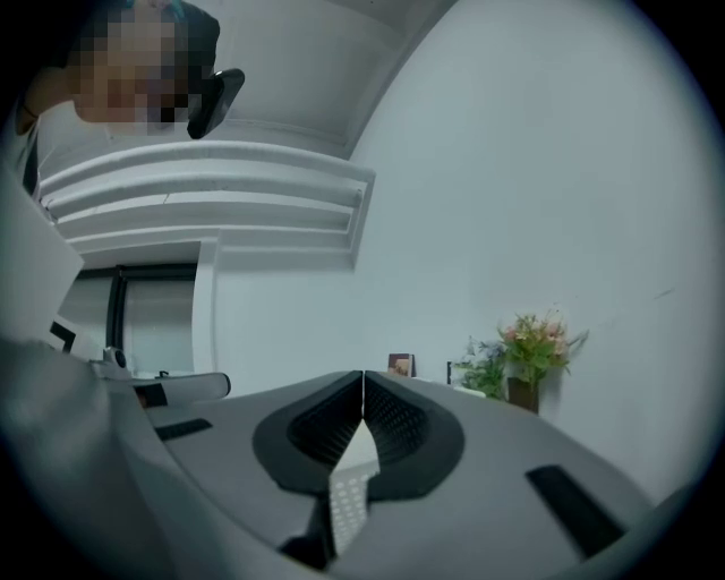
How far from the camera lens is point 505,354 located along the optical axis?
35.5cm

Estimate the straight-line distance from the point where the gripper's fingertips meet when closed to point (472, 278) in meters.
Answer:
0.556

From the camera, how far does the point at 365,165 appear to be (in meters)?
1.151

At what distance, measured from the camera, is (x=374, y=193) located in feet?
3.432

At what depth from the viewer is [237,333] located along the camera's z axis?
0.795 meters

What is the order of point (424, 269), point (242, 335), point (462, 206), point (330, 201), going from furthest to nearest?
point (330, 201), point (242, 335), point (424, 269), point (462, 206)

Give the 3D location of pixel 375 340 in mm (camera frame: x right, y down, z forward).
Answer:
(72, 351, 1024)

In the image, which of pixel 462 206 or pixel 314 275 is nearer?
pixel 462 206

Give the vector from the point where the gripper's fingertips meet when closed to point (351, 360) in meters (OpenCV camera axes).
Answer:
(-0.073, 0.456, 0.964)

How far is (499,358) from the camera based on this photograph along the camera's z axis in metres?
0.351

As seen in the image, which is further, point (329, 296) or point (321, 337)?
point (329, 296)

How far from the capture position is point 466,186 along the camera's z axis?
0.511 metres

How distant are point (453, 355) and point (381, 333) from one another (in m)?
0.471

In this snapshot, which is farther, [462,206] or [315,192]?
[315,192]

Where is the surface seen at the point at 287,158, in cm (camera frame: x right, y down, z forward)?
(-39.5, -64.8, 72.3)

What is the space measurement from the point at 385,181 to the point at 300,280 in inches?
32.43

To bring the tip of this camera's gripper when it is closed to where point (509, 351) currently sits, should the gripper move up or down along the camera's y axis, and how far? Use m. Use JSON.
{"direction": "down", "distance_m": 0.124}

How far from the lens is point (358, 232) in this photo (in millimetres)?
1230

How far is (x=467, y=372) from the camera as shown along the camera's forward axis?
37.7 cm

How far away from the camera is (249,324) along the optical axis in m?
0.848

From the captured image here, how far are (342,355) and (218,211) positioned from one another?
1259 mm

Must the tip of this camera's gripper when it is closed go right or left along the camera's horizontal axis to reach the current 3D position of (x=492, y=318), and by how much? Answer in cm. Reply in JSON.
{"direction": "right", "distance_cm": 40.2}

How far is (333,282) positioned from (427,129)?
1074mm

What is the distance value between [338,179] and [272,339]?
1348mm

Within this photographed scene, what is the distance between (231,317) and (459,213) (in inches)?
47.18

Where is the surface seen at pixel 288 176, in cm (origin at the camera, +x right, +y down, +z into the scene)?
(-48.0, -68.4, 93.3)

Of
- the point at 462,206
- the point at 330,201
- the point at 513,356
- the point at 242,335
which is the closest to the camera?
the point at 513,356
